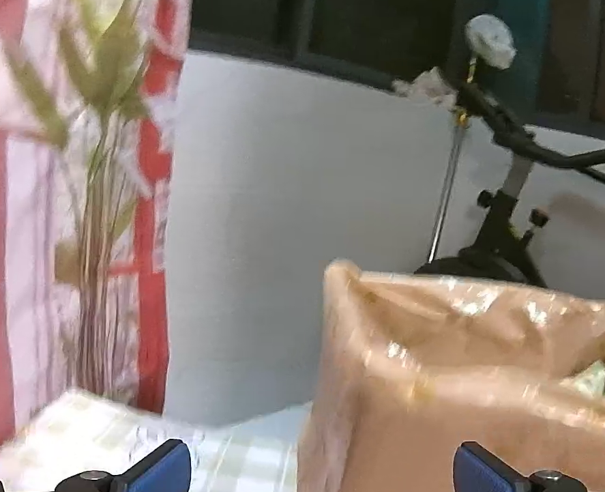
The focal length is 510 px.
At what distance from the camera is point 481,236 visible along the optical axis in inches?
54.03

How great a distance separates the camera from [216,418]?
131.7cm

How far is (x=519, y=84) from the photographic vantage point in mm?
1690

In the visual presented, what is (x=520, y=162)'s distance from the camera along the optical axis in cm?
127.3

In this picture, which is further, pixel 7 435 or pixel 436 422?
pixel 7 435

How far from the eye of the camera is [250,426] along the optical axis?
135.9 cm

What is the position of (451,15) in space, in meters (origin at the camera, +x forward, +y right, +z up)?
(1.740, 0.547, 0.894)

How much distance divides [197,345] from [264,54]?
773 mm

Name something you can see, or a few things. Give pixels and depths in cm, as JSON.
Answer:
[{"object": "pale checked cloth", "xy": [234, 482], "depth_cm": 43.2}, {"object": "brown cardboard box", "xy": [535, 407], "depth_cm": 18.9}]

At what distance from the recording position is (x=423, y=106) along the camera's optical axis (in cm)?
159.2

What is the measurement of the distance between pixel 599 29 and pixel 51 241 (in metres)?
1.71

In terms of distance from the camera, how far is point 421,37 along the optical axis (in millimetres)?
1684

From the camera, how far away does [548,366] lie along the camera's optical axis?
1.248 ft

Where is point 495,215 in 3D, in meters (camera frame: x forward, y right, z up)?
(1.330, 0.525, 0.094)

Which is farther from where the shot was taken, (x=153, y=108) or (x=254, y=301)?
(x=254, y=301)

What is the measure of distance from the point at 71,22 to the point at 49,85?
0.257ft

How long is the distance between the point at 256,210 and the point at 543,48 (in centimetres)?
125.5

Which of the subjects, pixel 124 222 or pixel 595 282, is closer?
pixel 124 222
